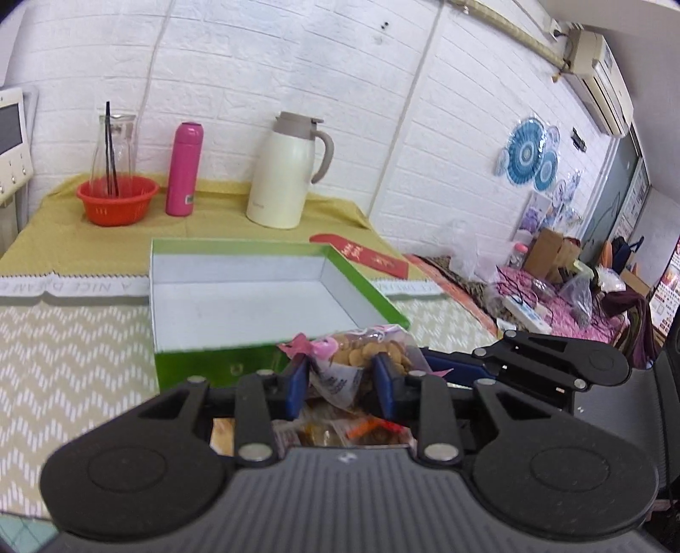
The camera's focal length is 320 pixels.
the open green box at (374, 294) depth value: 16.4 in.
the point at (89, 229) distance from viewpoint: 16.9 in.
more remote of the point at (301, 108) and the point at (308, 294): The point at (301, 108).
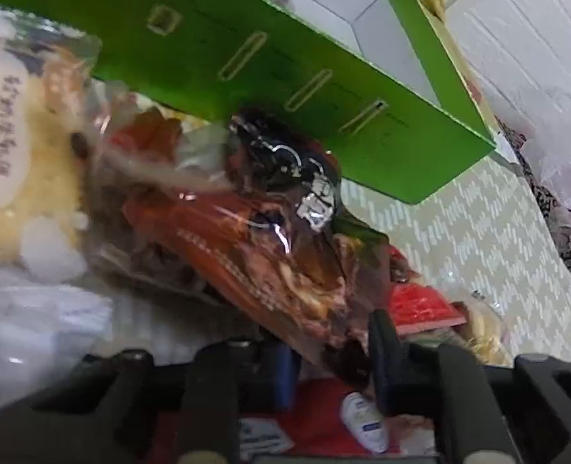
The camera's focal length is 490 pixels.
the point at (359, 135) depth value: 9.7 in.
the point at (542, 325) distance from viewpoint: 14.2 in.
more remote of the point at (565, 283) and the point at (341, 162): The point at (565, 283).
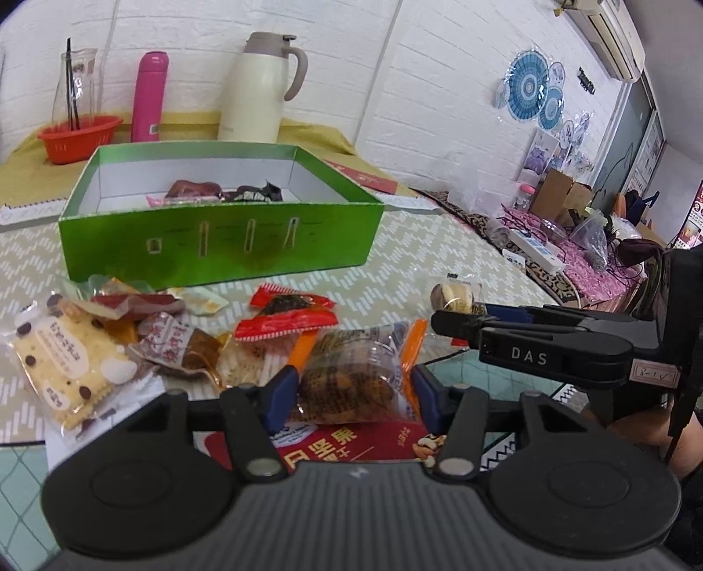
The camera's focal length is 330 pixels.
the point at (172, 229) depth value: 7.7 in.
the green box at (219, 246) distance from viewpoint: 8.9 in.
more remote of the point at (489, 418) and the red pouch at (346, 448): The red pouch at (346, 448).
